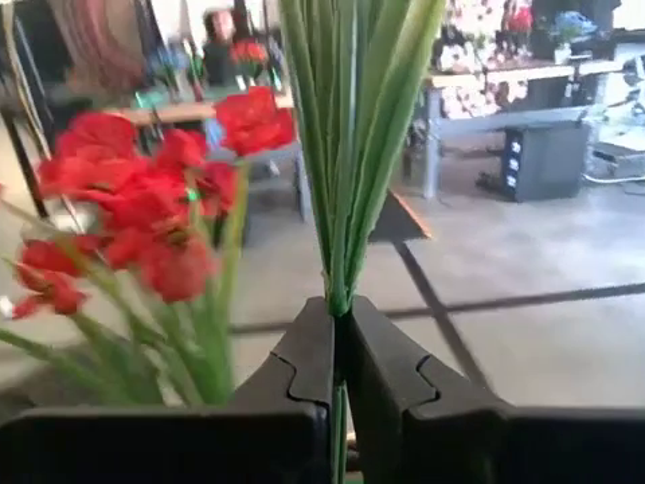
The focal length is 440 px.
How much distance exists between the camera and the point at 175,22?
9.207 feet

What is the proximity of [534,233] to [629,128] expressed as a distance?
1524mm

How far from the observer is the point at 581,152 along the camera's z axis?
2.960 metres

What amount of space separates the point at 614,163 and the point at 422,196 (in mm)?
1368

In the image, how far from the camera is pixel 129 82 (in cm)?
286.8

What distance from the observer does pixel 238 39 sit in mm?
2864

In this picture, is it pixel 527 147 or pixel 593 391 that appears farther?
pixel 527 147

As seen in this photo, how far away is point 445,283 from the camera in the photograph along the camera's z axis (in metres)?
2.233

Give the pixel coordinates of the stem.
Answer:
[348, 162]

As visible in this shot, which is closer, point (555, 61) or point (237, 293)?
point (237, 293)

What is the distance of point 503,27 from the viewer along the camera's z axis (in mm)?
3106

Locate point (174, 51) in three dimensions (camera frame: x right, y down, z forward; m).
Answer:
(-0.994, -1.268, 2.847)

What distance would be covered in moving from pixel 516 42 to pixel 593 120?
2.465 feet

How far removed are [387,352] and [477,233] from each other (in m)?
2.788

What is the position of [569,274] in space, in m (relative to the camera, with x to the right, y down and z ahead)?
(1.212, 0.163, 2.217)

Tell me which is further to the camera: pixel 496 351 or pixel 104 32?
pixel 104 32

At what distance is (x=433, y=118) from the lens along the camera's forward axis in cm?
308.9

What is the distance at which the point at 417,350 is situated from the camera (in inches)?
3.04
